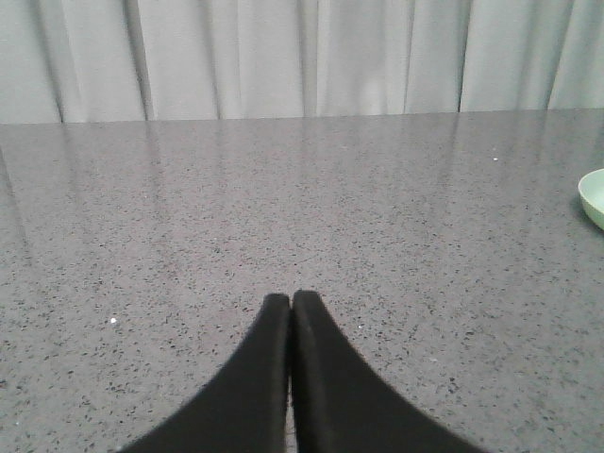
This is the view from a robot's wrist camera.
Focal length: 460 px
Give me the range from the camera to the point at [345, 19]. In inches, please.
27.2 inches from the camera.

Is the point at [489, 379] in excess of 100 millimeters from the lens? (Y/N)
Y

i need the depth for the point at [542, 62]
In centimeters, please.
Close to 73.9 centimeters.

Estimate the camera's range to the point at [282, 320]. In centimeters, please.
The point at [282, 320] sits about 9.3 centimeters away.

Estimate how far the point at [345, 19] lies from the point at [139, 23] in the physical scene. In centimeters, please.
Roughly 30.1 centimeters in a straight line.

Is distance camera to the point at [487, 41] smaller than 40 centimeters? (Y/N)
N

